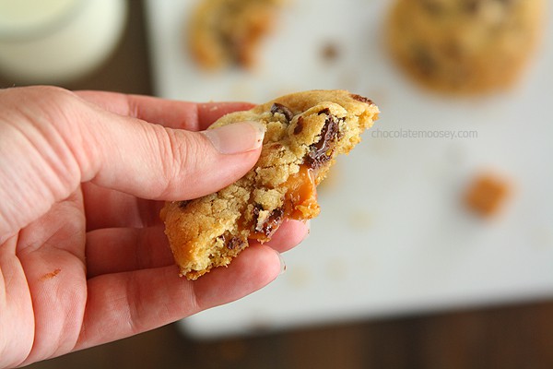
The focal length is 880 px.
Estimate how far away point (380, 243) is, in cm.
38.4
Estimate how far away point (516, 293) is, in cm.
38.6
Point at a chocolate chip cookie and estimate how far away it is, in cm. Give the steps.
Pixel: (270, 177)
Endpoints: (178, 264), (360, 96)
Size in pixels = √((360 - 178)² + (264 - 96)²) = 248 px
True size ≈ 7.2 cm
Distance from the camera = focal length · true size / size in pixels = 880 · 7.2 / 248 = 25.5 cm
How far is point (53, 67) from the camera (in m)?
0.38
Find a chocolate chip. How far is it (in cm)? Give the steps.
Pixel: (323, 143)
Endpoints: (311, 167), (336, 118)
Size in pixels = √((336 - 311)² + (167 - 118)²) = 55 px
True size ≈ 1.6 cm
Distance from the camera = focal length · true size / size in pixels = 880 · 1.6 / 55 = 25.6 cm
